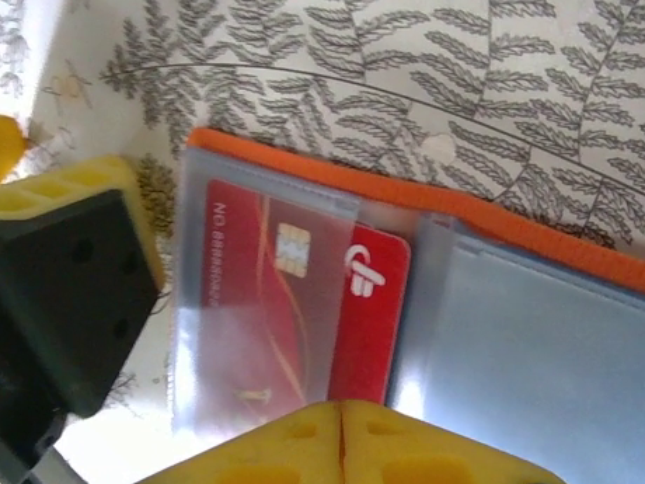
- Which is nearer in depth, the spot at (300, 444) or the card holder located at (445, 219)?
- the spot at (300, 444)
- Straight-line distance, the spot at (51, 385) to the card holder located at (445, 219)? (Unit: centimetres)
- about 9.9 cm
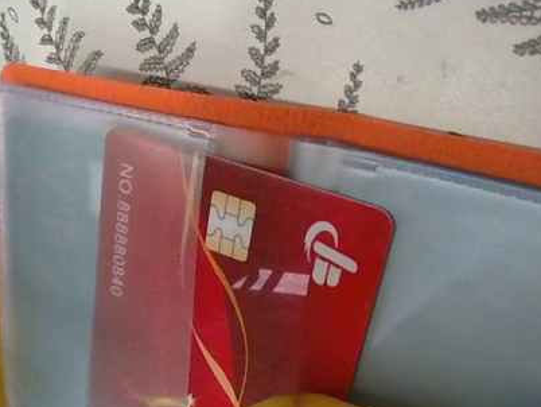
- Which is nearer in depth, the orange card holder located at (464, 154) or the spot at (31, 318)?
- the orange card holder located at (464, 154)
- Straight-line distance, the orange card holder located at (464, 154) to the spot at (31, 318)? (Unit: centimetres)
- about 10.0 cm
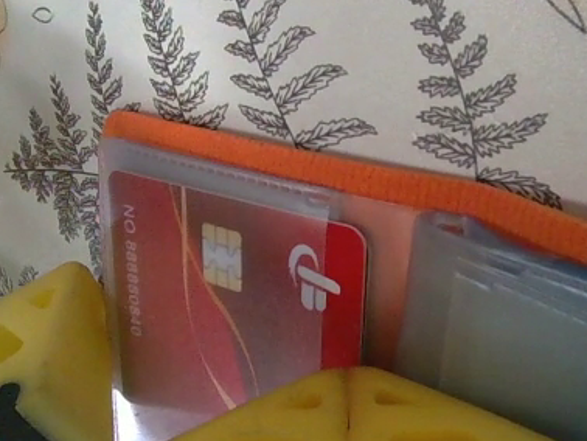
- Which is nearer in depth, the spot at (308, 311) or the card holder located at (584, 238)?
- the card holder located at (584, 238)
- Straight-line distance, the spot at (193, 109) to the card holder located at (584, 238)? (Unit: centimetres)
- about 6.8 cm
